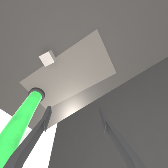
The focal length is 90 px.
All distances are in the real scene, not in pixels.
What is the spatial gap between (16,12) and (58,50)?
206 millimetres

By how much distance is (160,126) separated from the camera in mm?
426

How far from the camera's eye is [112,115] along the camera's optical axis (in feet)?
1.976

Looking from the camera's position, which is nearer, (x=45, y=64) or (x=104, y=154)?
(x=45, y=64)

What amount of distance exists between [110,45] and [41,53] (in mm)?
318

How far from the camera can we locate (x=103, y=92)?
531 mm

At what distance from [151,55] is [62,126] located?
32.48 inches

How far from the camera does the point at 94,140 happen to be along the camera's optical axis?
547 mm

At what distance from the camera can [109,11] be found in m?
0.360

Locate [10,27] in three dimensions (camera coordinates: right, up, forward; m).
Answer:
(-0.306, 0.236, 0.342)

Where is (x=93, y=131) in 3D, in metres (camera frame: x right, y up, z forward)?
(0.057, -0.311, 0.595)

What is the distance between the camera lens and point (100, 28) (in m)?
0.384

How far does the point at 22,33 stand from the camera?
357 mm

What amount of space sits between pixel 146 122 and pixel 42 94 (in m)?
0.544

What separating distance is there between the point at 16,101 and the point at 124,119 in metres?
0.647

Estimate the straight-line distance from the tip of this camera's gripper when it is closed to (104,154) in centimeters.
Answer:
44.3

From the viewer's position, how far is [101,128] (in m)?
0.580

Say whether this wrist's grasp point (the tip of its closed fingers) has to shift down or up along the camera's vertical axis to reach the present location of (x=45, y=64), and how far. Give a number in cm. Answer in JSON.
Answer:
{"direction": "up", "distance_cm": 13.1}

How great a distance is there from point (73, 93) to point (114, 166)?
0.378 meters

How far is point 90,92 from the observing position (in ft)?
1.711

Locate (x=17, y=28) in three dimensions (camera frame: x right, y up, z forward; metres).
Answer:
(-0.277, 0.233, 0.347)
